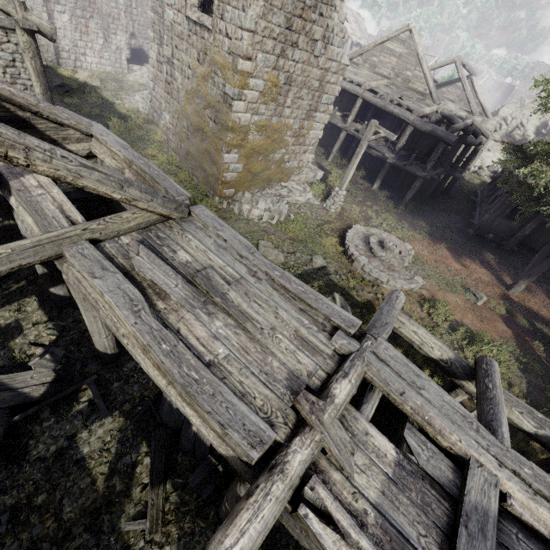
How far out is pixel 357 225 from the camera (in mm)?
13977

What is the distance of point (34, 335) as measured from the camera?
7.75 m

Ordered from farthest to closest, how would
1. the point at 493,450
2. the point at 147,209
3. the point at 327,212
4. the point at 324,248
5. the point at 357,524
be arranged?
the point at 327,212 > the point at 324,248 > the point at 147,209 > the point at 493,450 > the point at 357,524

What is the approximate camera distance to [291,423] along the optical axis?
3.49 meters

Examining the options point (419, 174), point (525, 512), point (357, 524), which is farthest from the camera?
point (419, 174)

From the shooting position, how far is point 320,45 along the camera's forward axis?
36.4ft

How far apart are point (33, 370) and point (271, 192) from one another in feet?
40.4

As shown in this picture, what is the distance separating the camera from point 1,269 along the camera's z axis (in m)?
4.07

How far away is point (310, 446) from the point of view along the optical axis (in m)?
3.26

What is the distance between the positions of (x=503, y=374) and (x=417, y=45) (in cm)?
2008

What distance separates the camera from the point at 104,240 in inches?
200

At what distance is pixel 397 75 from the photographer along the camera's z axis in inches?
754

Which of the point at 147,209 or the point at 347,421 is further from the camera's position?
the point at 147,209

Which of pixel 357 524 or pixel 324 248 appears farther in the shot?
pixel 324 248

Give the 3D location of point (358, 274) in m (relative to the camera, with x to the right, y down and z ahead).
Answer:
(3.68, -0.02, 12.07)

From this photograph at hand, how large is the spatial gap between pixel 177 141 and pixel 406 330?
14.3m

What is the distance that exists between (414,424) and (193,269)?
4.31 meters

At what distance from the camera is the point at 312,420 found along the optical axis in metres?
3.38

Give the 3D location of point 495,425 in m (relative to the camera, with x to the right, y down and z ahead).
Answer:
(3.40, 2.33, 4.25)

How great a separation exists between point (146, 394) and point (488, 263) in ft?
60.4

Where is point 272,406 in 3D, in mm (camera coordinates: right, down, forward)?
(-28, 1701, 3570)

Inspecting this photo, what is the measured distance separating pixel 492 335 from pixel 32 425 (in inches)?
609

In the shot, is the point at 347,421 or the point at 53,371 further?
the point at 53,371
